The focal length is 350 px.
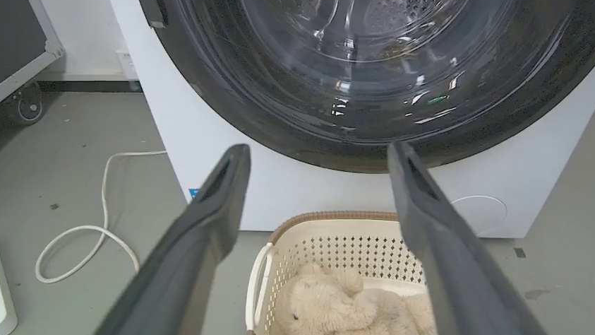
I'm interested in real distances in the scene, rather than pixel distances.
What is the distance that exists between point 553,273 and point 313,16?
1.949ft

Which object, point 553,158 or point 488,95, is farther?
point 553,158

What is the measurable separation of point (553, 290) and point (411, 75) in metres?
0.452

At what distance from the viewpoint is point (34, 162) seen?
94.4 cm

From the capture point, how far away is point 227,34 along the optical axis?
1.275ft

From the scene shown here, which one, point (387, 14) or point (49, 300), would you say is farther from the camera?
point (49, 300)

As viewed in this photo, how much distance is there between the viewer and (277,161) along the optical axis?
1.758 ft

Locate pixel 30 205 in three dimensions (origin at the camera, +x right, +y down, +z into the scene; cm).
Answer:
(-60.0, 8.4, 82.7)

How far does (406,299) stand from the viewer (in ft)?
1.634

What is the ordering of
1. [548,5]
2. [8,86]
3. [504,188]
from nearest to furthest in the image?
[548,5], [504,188], [8,86]

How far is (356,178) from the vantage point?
1.768 ft

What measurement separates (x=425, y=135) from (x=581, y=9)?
201 millimetres

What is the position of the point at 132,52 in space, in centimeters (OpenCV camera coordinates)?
(-20.6, -14.4, 43.6)

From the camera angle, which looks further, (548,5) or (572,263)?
(572,263)

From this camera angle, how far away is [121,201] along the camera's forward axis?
0.803 metres

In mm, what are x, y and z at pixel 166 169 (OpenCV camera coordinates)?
(-313, 3, 861)

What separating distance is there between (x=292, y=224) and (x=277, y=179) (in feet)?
0.264

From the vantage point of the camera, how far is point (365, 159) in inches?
17.57

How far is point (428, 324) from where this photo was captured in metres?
0.479

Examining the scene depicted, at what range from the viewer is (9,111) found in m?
1.033

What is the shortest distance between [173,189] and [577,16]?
2.556 feet

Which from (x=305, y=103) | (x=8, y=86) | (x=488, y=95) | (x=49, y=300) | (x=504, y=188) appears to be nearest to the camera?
(x=488, y=95)

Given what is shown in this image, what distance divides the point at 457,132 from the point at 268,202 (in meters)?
0.331
